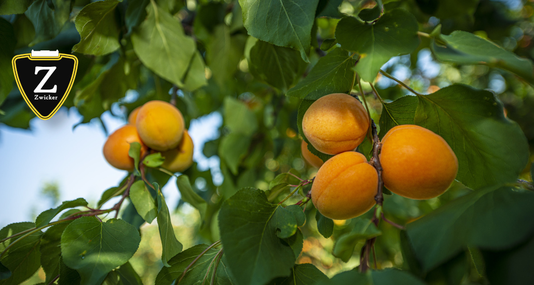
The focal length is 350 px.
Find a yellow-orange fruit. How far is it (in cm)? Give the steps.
Position in the image: (417, 162)
Edge pixels: (383, 138), (449, 185)
Size in pixels = √((449 - 383)² + (185 - 138)²) = 81 px
Actual size ≈ 4.9 cm
Distance = focal length · actual size / size in pixels = 350 · 4.9 / 81 = 21.2 cm
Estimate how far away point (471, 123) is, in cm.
22.7
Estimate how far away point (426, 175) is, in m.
0.20
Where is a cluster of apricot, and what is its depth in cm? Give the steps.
Position in the image: (352, 169)
Edge pixels: (301, 145), (455, 176)
Size in pixels = √((455 - 301)² + (176 - 145)²) = 157 px
Actual size ≈ 9.8 cm
Distance = focal length · actual size / size in pixels = 350 · 9.8 / 157 = 21.8 cm
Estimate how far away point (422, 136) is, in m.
0.21
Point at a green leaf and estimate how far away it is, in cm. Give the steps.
Position in the image: (475, 133)
Edge pixels: (434, 93), (517, 175)
Size in pixels = √((517 - 434)² + (175 - 93)²) = 117 px
Actual size ≈ 7.6 cm
Distance = focal length · actual size / size in pixels = 350 · 7.6 / 117 = 22.7 cm
